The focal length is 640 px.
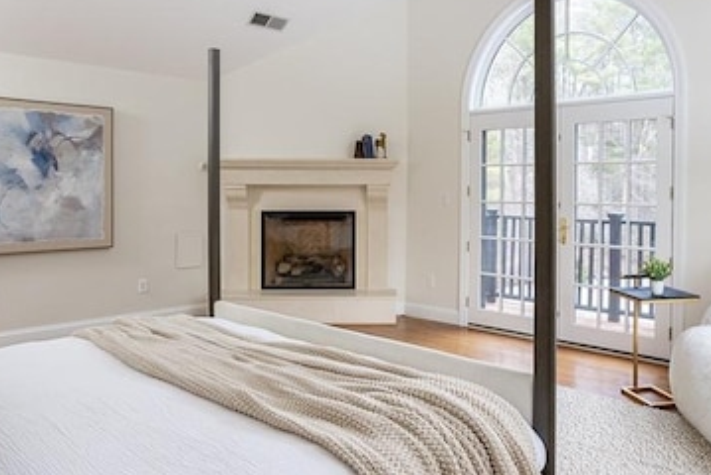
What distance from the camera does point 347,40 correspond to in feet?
20.2

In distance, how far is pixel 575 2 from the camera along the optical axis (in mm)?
4921

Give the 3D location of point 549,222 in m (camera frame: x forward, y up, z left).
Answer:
(1.75, 0.04, -0.55)

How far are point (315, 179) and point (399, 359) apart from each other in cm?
396

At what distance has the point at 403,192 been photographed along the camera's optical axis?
6.10m

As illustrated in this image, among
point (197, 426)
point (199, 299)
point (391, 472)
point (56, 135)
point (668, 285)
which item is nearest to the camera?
point (391, 472)

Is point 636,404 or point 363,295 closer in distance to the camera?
point 636,404

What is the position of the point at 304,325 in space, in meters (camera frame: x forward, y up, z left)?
(2.55, -0.35, 0.19)

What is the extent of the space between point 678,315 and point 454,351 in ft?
5.28

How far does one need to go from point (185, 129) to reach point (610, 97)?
12.0 ft

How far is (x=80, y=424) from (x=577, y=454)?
2078 mm

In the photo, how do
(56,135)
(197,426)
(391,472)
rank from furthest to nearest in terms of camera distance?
(56,135), (197,426), (391,472)

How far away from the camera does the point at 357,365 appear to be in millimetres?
1889

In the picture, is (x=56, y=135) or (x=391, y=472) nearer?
(x=391, y=472)

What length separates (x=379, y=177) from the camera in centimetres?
591

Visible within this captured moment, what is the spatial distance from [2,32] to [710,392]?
195 inches

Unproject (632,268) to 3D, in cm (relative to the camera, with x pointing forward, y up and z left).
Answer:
(449, -23, -203)

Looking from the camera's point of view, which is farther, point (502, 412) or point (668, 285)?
point (668, 285)

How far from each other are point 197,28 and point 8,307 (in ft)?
8.46

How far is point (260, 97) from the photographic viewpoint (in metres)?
6.18

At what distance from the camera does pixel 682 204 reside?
415 cm

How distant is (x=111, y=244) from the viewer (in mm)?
5530

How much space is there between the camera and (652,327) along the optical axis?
14.5ft
